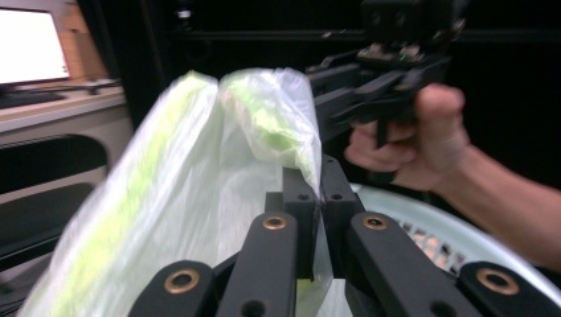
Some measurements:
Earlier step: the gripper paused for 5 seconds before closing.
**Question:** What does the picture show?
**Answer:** Black gripper jaws are at a thin, translucent whitish bag with green patches, while a hand holds another black device beside a pale rounded container and a desk with a screen stands in the background.

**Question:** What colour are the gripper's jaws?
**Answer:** The gripper's jaws are black.

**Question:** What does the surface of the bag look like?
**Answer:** It looks thin, crinkled and translucent, with bright yellow-green patches.

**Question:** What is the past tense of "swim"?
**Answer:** Swam

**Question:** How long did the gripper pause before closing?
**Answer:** It paused for 5 seconds.

**Question:** Of the spot at pixel (135, 81) and the spot at pixel (84, 74), which sits deeper in the scene?
**Answer:** The spot at pixel (84, 74).

**Question:** Along the viewing direction, how far away is the spot at pixel (369, 229)?
**Answer:** About 0.070 m.

